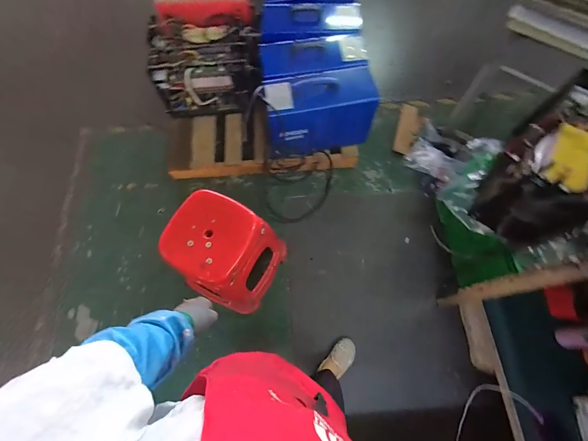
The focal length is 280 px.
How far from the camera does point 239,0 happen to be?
1472mm

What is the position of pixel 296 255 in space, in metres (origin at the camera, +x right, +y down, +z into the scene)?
(0.014, 0.174, 1.399)

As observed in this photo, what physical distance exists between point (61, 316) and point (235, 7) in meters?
1.796

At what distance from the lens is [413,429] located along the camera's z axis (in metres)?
1.211

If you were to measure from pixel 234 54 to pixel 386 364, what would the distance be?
5.521ft

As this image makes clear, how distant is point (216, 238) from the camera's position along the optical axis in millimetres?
914

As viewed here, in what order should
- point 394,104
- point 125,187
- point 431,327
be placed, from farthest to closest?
point 394,104
point 125,187
point 431,327

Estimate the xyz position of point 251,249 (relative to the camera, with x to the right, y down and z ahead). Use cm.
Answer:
(-14.2, 9.8, 92.7)

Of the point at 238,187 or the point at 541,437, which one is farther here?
the point at 238,187

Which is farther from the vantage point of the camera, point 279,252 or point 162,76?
point 162,76

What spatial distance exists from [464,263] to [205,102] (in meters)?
1.516

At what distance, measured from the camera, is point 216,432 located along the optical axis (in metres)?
0.204

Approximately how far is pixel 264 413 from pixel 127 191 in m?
1.531

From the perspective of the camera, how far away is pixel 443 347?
1.264m

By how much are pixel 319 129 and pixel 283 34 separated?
0.555 meters

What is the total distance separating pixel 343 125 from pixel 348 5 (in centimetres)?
67.4

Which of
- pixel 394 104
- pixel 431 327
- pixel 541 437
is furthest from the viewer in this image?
pixel 394 104

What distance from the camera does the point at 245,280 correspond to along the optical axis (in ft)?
3.248

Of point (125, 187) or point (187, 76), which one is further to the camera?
point (125, 187)

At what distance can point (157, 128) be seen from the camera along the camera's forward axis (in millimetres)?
1966

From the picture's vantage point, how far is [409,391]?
1.270 metres

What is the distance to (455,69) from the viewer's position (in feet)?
6.323

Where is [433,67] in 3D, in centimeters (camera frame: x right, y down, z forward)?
(106.1, -116.6, 211.8)
